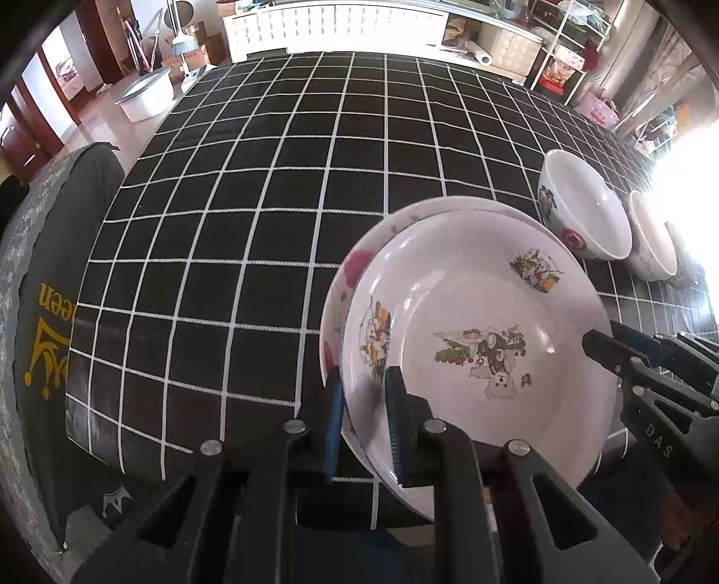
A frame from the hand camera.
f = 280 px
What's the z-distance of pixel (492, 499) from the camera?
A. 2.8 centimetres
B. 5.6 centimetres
B
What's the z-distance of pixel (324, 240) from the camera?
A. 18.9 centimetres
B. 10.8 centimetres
A
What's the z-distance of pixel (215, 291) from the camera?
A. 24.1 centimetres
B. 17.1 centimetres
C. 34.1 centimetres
B
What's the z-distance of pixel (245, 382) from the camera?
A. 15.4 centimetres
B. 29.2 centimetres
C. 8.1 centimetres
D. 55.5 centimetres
A
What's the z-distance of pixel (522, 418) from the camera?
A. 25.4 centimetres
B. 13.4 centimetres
B
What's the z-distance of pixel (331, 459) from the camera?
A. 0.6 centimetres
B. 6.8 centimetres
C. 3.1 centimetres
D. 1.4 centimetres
B
